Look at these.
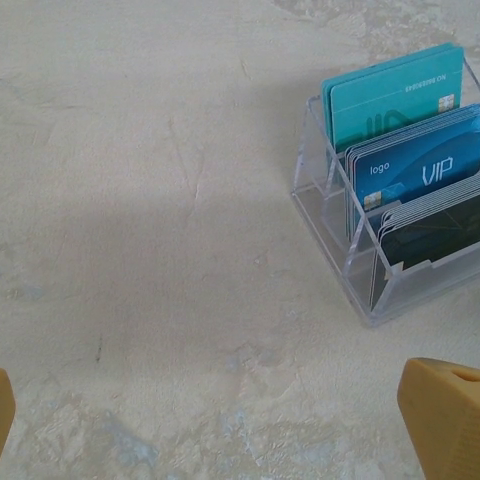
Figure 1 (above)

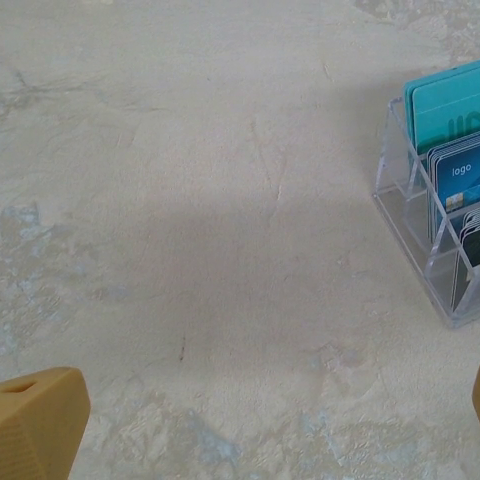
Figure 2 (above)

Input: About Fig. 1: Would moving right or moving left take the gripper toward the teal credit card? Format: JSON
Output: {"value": "right"}
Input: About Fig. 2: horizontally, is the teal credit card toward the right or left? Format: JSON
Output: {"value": "right"}
